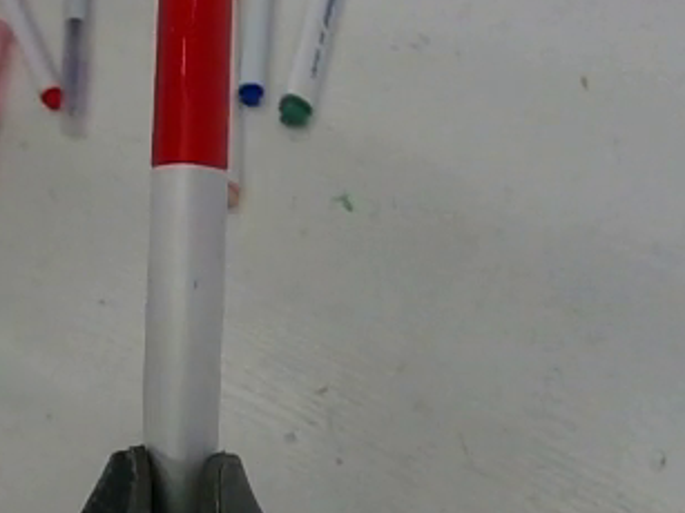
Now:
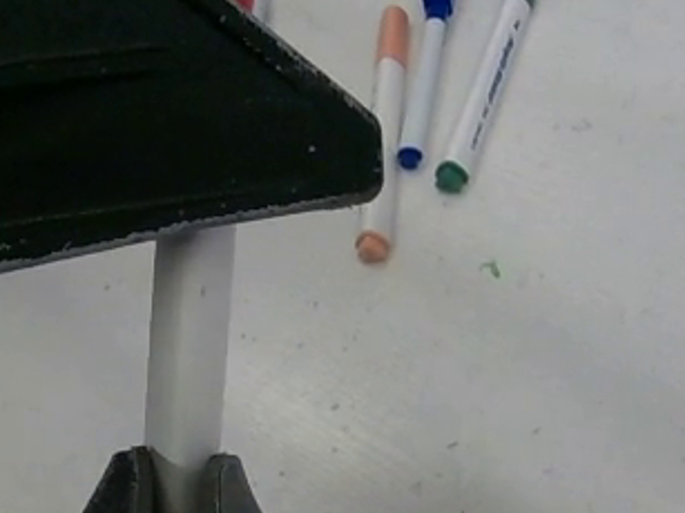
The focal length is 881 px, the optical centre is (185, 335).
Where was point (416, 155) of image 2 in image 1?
[257, 90]
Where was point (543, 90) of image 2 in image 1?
[378, 8]
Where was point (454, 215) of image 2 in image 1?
[301, 150]
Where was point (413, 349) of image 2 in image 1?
[274, 295]
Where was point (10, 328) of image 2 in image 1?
out of view
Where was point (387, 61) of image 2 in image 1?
out of view
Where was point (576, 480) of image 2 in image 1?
[445, 411]
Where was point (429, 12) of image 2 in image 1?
out of view
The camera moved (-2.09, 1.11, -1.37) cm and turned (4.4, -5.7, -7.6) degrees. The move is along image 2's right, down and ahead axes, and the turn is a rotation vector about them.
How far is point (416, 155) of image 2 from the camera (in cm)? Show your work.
Match in image 1: (257, 90)
Lens distortion: small
Without the rotation = (257, 90) rotated by (-4.4, 5.7, 7.6) degrees = (371, 176)
Parallax in x = 371 - 416 = -45 px
Pixels from centre = 371 - 185 = 186 px
Depth = (focal length * move right - pixels from centre * move ahead) / parallax = (881 * (-2.09) - 186 * (-1.37)) / (-45) = (-1841.29 - (-254.82)) / (-45) = -1586.47 / (-45) = 35.3 cm
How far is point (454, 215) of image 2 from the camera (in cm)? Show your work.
Match in image 1: (301, 150)
Lens distortion: small
Without the rotation = (301, 150) rotated by (-4.4, 5.7, 7.6) degrees = (409, 239)
Parallax in x = 409 - 454 = -45 px
Pixels from centre = 409 - 185 = 224 px
Depth = (focal length * move right - pixels from centre * move ahead) / parallax = (881 * (-2.09) - 224 * (-1.37)) / (-45) = (-1841.29 - (-306.88)) / (-45) = -1534.41 / (-45) = 34.1 cm
